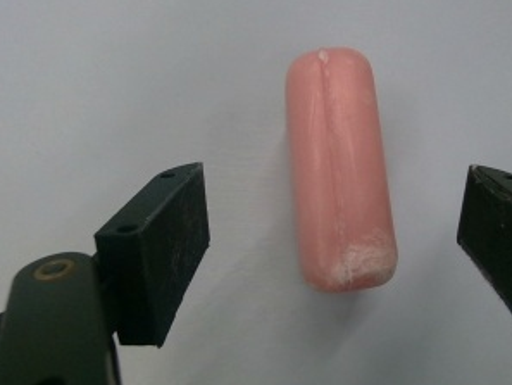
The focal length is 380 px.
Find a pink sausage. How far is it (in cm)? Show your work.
Pixel: (340, 166)
Endpoints: (322, 48), (353, 290)
Size in the image = √((353 − 322)² + (290 − 48)²) = 244 px
Physical size ≈ 7.6 cm
Depth = focal length × physical size ÷ size in the image = 380 × 7.6 ÷ 244 = 11.8 cm
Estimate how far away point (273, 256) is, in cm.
15.9
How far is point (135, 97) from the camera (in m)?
0.170
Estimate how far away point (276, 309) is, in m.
0.155
